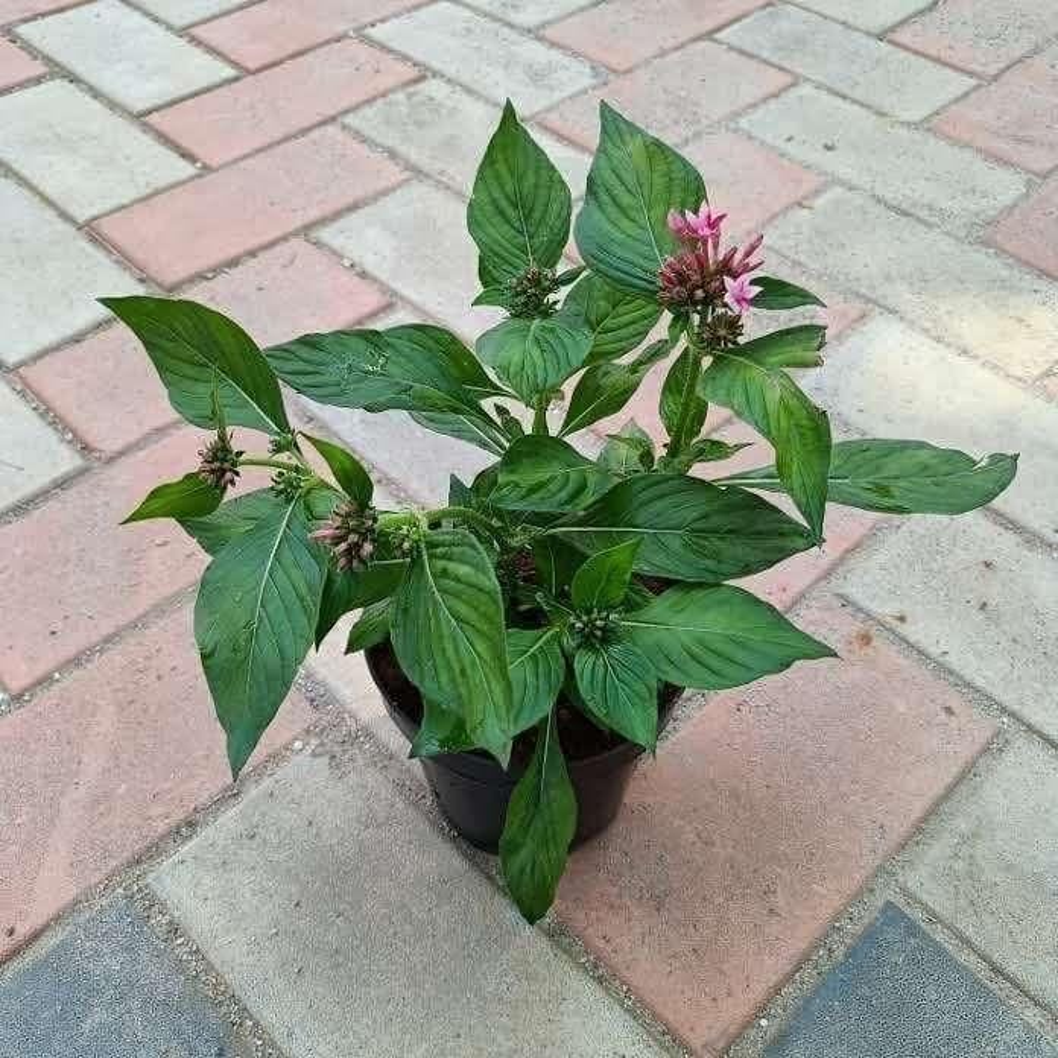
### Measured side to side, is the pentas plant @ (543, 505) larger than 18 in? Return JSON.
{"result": false}

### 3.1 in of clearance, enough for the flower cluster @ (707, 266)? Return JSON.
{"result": true}

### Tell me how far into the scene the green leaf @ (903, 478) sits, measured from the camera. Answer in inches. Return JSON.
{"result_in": 25.4}

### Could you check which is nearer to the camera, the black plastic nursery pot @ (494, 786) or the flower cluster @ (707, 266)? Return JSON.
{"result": "flower cluster"}

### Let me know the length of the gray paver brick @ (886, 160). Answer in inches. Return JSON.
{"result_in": 6.4}

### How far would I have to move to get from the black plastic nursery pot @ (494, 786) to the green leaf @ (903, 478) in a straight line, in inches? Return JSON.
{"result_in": 7.7}

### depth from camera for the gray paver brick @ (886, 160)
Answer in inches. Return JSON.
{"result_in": 44.9}

